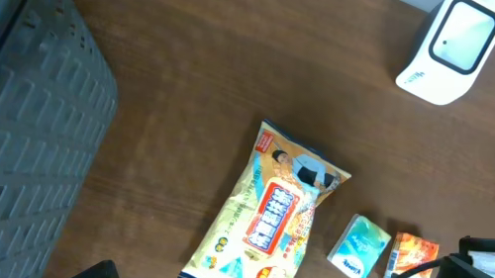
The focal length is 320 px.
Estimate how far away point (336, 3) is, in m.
0.485
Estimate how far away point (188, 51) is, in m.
0.440
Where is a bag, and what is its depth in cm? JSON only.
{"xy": [246, 260], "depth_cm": 39.6}
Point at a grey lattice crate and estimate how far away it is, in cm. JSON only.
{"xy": [41, 93], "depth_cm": 22.8}
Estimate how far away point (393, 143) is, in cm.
47.7
